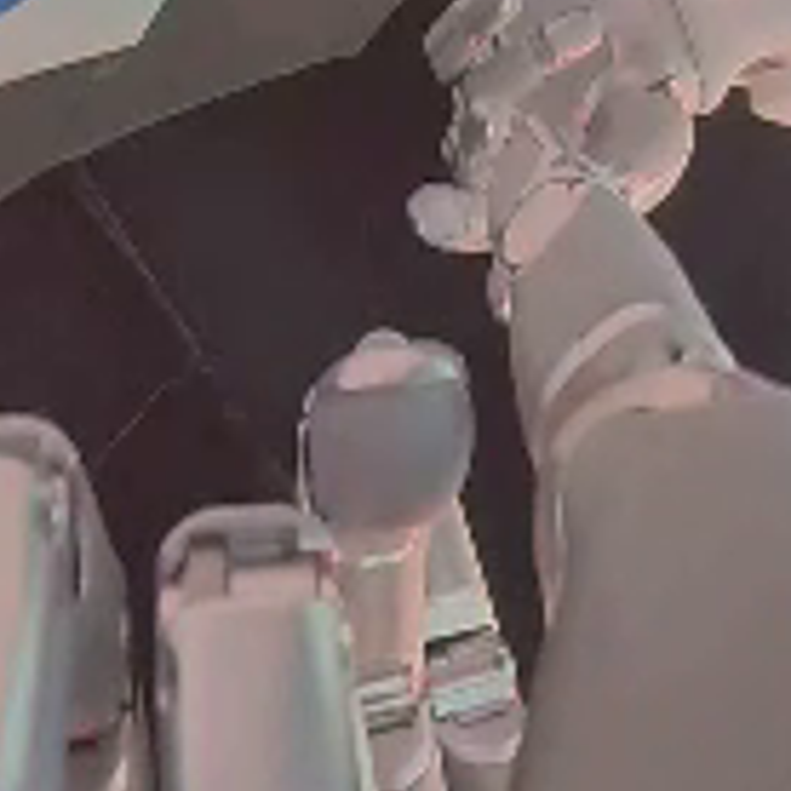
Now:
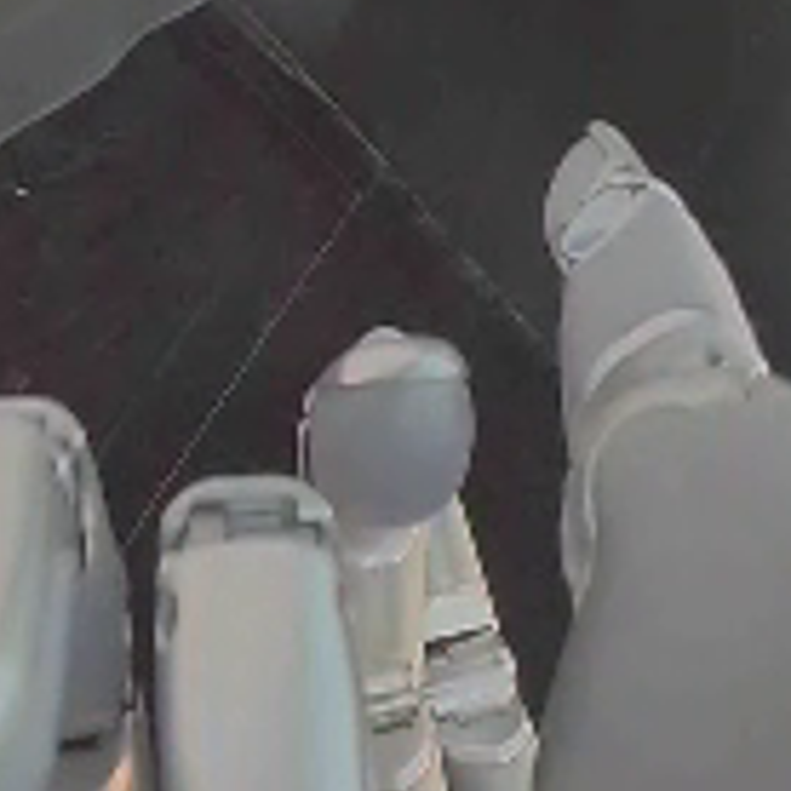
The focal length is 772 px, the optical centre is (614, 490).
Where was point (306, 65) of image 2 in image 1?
[123, 242]
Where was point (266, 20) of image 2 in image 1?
[89, 186]
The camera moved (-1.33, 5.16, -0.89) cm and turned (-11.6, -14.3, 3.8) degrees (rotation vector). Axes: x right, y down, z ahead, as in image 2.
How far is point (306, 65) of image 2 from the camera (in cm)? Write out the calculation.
In image 1: (123, 242)
Lens distortion: too large to triangulate
Depth: about 86.9 cm
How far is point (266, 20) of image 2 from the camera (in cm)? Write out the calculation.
In image 1: (89, 186)
Lens distortion: too large to triangulate
Depth: about 83.2 cm
